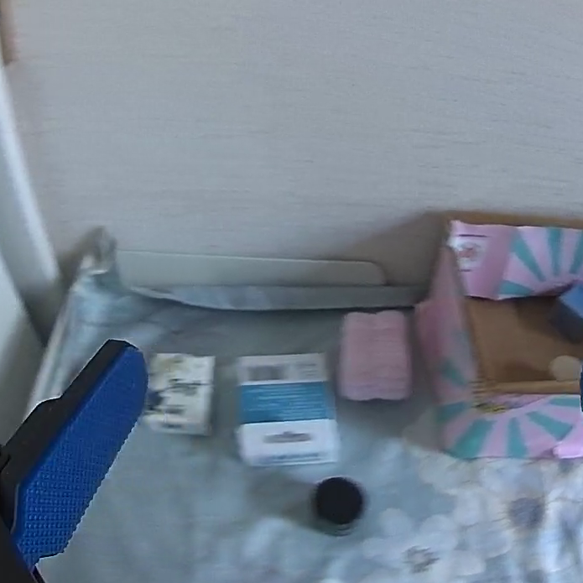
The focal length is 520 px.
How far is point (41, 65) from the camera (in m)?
0.327
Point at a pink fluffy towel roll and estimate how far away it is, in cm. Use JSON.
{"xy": [376, 355], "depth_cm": 40.2}
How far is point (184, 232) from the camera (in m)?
0.434
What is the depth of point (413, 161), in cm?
41.1
